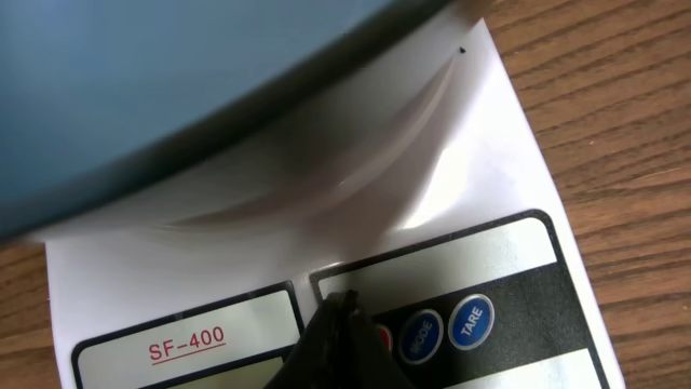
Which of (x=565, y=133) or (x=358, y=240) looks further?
(x=565, y=133)

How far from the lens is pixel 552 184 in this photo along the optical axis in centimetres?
9.7

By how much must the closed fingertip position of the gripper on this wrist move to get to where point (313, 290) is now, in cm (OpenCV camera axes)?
(-0.8, -0.7, 0.3)

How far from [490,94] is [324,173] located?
5.4 centimetres

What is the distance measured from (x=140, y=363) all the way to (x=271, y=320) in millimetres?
40

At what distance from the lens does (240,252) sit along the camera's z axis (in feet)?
0.33

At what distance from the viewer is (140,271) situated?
0.10m

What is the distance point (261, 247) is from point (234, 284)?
0.042 ft

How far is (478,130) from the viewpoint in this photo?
10.1 cm

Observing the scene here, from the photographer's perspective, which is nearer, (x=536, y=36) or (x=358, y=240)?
(x=358, y=240)

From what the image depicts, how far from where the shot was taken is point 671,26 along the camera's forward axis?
0.12 m

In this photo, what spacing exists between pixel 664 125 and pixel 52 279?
8.02 inches

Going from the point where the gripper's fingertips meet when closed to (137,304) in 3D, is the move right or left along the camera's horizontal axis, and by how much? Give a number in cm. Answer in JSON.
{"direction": "left", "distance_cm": 6.0}

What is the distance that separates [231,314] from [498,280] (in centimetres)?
7.4

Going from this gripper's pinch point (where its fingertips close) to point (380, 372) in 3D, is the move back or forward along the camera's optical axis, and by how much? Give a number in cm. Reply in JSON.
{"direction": "back", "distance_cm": 3.7}

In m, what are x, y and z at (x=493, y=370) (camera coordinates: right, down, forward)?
(0.039, 0.047, 0.093)

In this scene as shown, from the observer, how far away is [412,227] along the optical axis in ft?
0.32

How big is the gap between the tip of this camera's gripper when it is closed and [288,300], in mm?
16

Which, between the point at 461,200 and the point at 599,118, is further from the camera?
the point at 599,118

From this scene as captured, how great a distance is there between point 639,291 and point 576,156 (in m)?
0.05

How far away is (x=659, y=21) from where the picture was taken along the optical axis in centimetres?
12.6

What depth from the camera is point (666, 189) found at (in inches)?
4.48

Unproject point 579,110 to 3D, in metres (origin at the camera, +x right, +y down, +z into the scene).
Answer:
(0.082, -0.030, 0.122)

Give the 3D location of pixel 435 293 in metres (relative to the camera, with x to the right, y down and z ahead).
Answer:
(0.024, 0.027, 0.096)

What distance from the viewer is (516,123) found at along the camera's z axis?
10.1 centimetres
